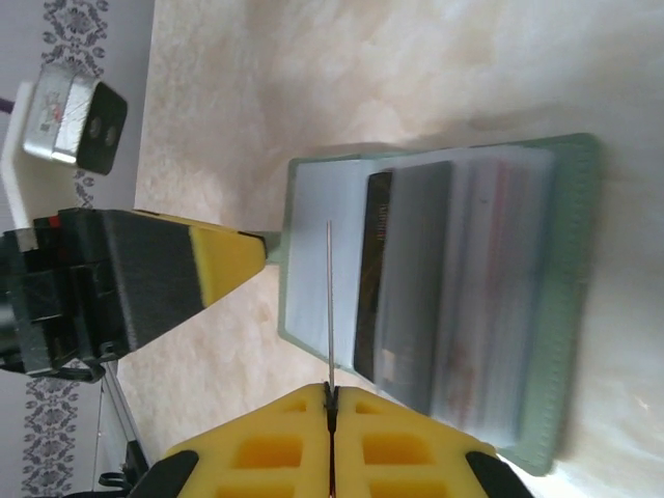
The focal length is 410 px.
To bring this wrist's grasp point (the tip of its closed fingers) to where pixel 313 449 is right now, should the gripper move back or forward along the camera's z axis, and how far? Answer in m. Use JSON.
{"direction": "back", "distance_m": 0.029}

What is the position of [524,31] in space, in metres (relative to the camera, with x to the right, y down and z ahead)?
(0.066, -0.076, 0.138)

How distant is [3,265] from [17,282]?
24mm

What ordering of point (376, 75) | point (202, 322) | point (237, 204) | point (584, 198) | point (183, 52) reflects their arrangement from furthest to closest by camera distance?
point (183, 52) → point (202, 322) → point (237, 204) → point (376, 75) → point (584, 198)

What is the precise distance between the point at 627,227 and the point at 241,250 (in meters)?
0.145

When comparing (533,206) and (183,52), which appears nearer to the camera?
(533,206)

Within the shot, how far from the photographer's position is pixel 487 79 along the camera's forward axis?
148mm

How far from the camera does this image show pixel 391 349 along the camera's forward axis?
0.511ft

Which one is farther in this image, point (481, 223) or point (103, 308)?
point (103, 308)

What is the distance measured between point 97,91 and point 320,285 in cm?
13.8

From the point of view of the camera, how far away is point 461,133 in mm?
156

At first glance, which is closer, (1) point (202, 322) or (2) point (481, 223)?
(2) point (481, 223)

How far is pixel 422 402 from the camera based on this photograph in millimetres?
141

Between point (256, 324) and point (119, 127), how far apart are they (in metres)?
0.145

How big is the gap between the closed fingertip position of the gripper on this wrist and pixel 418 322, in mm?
60

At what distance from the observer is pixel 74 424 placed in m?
0.676

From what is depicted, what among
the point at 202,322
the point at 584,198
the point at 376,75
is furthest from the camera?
the point at 202,322

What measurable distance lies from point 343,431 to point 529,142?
4.42 inches

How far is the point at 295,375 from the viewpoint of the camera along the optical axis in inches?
9.45

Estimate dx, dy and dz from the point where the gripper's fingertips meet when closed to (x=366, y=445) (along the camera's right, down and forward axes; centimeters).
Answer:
(0.5, -0.2, -2.4)

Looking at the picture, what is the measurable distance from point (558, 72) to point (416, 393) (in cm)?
11.6

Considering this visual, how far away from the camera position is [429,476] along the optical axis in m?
0.057

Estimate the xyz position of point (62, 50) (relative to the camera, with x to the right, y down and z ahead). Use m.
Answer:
(-0.354, -0.267, 0.530)

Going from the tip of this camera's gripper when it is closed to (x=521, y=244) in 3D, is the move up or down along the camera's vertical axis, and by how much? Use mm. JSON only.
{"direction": "up", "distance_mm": 38}

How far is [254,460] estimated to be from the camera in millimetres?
71

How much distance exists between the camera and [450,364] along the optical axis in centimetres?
13.5

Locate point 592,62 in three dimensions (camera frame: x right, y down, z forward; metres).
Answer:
(0.078, -0.057, 0.121)
